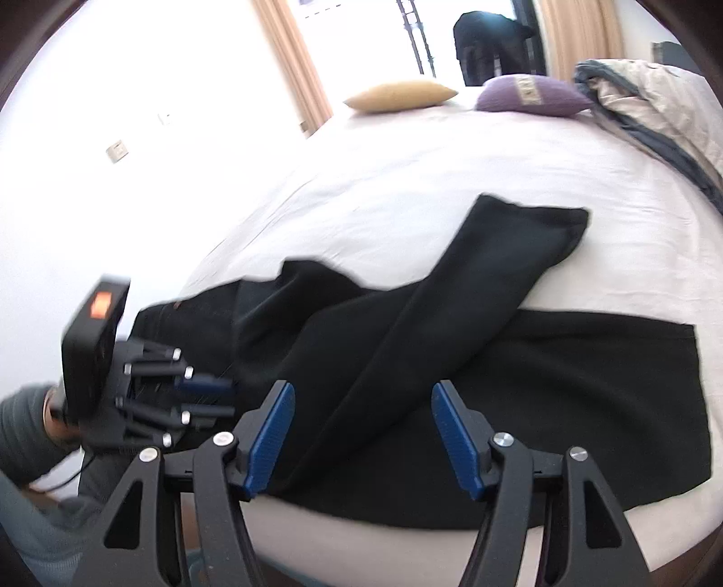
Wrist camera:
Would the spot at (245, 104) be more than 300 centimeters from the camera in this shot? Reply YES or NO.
NO.
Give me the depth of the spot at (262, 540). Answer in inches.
Depth: 6.6 inches.
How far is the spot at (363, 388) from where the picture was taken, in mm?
I'd estimate 207 millimeters.
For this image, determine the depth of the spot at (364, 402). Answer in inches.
It's about 8.0 inches away.
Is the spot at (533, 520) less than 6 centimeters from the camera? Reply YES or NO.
NO.
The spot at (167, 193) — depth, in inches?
Its depth is about 38.6 inches.
